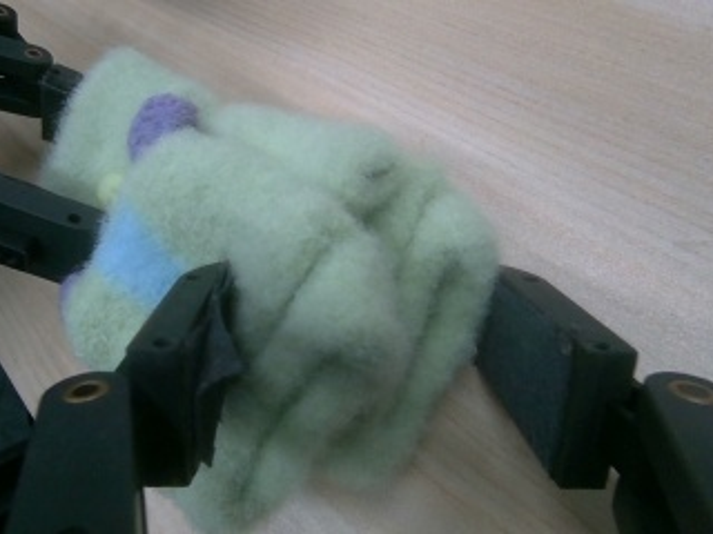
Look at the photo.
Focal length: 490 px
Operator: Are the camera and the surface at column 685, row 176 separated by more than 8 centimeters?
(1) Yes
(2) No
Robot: (1) Yes
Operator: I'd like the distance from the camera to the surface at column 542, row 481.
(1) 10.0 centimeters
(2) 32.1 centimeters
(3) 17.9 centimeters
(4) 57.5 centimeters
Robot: (1) 10.0 centimeters
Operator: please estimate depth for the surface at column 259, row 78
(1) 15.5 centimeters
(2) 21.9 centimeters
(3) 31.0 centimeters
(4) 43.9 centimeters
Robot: (1) 15.5 centimeters
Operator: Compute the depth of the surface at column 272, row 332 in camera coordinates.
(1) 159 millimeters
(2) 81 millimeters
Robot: (2) 81 millimeters
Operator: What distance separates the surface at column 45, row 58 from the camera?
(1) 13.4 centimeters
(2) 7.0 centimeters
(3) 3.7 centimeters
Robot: (1) 13.4 centimeters
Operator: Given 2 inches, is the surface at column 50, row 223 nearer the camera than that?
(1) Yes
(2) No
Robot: (2) No
